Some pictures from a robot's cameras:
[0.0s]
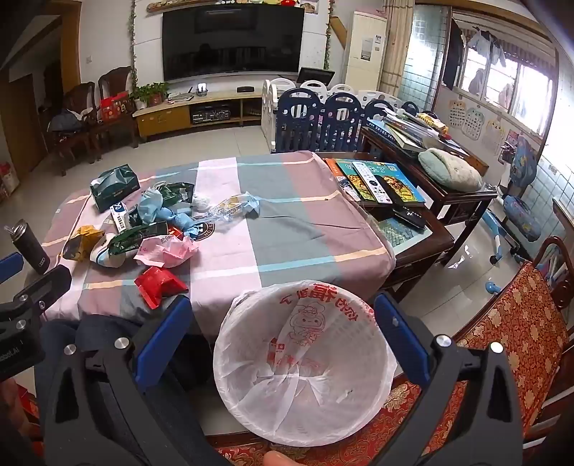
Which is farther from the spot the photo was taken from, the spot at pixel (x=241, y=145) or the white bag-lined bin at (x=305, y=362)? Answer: The spot at pixel (x=241, y=145)
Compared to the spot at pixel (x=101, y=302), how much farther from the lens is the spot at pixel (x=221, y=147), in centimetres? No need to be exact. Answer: 159 cm
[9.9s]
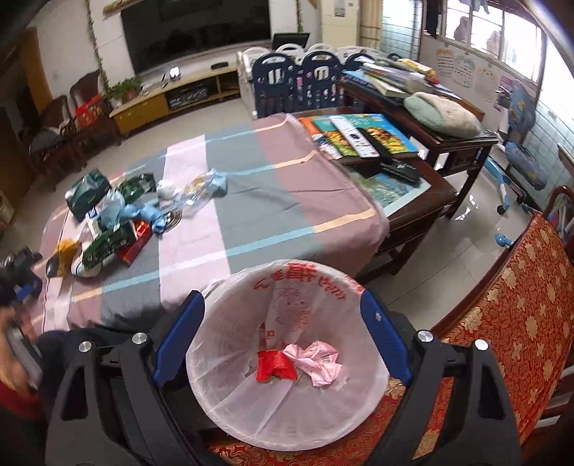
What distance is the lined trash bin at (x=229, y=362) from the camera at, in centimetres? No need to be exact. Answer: 33 cm
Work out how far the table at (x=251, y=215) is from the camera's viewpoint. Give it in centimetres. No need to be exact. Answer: 41 cm
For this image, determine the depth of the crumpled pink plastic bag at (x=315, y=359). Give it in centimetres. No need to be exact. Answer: 39 cm
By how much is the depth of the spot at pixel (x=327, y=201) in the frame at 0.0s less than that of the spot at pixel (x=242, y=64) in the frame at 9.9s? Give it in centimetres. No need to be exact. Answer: 83 cm
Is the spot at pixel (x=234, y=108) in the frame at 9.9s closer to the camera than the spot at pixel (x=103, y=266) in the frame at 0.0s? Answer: No
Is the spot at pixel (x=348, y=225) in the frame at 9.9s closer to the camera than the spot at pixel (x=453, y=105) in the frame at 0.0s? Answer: Yes
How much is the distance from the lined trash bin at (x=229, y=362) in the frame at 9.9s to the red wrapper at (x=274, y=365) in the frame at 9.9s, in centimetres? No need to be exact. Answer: 10 cm
